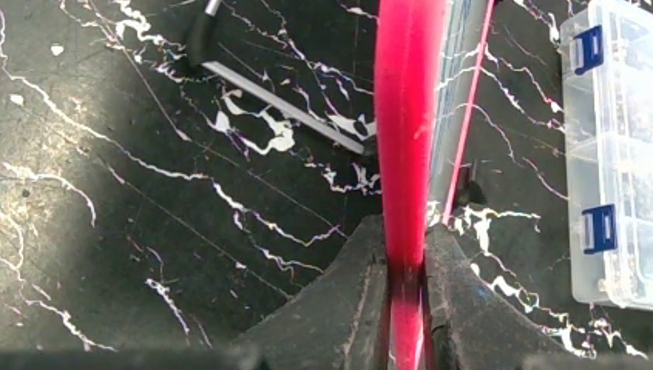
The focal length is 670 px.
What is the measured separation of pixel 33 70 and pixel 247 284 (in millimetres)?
124

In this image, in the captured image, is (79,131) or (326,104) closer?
(79,131)

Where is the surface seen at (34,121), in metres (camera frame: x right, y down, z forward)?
(-0.113, -0.026, 0.278)

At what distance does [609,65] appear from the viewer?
1.298ft

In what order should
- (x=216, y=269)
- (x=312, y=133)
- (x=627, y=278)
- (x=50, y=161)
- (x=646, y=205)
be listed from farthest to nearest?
(x=646, y=205), (x=627, y=278), (x=312, y=133), (x=216, y=269), (x=50, y=161)

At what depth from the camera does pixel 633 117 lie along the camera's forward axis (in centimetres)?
39.7

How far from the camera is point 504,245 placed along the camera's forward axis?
0.377 meters

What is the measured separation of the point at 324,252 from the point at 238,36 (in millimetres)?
112

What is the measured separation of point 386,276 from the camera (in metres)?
0.111

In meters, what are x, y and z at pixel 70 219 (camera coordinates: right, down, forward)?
(-0.099, 0.013, 0.276)

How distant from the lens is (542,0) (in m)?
0.442

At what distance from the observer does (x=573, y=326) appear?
388 mm

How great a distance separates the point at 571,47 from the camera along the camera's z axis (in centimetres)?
42.6

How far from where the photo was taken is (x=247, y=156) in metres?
0.317

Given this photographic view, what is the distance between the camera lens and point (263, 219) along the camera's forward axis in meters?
0.313

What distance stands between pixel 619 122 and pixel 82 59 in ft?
0.975

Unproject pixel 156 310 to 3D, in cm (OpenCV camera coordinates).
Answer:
(-6.7, 5.1, 28.4)

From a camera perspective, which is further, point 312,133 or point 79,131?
point 312,133

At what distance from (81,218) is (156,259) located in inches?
1.32

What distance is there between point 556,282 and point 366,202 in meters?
0.137

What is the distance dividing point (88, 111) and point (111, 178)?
2.9 cm

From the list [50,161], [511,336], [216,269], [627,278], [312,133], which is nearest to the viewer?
[511,336]

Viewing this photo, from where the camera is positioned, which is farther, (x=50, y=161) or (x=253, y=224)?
(x=253, y=224)
